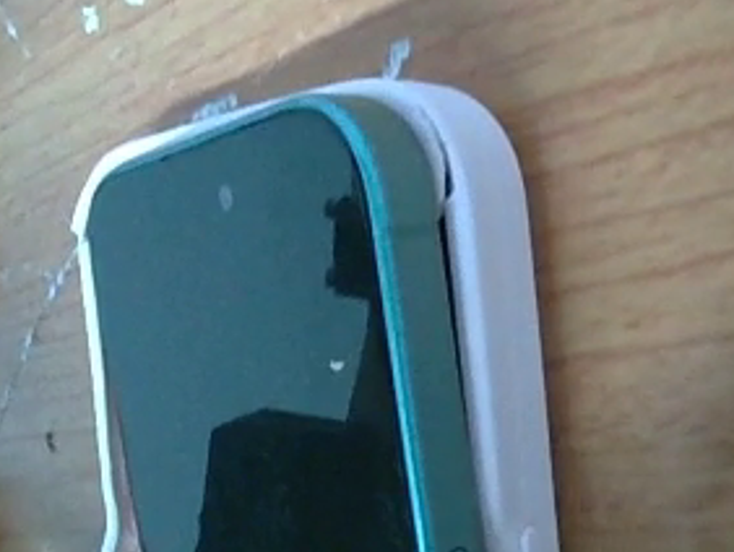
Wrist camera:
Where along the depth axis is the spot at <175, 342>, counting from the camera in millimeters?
138 millimeters
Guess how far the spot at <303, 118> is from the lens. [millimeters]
112 millimeters
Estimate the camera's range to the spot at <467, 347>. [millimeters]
106 millimeters
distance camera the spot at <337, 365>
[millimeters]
112 millimeters
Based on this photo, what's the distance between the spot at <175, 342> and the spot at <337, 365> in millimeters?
34 millimeters
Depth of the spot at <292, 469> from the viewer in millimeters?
121 millimeters
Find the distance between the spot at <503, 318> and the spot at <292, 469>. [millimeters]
33 millimeters
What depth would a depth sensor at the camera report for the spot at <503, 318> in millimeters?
106 millimeters
